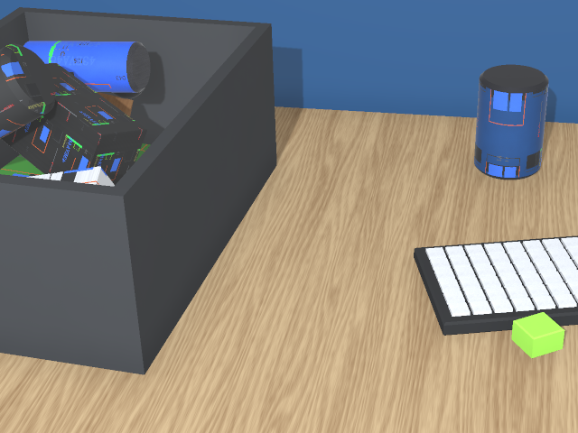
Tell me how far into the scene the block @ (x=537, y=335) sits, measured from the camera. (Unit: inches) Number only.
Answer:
35.0
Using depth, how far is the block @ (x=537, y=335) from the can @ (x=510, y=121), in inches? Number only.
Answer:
12.7
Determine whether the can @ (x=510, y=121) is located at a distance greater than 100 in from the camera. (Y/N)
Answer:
N
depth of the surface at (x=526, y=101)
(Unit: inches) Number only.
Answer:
44.4
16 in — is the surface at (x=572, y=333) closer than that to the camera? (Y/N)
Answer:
N
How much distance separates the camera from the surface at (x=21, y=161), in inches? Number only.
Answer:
44.1
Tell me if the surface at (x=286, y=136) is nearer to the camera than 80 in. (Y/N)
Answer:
Y
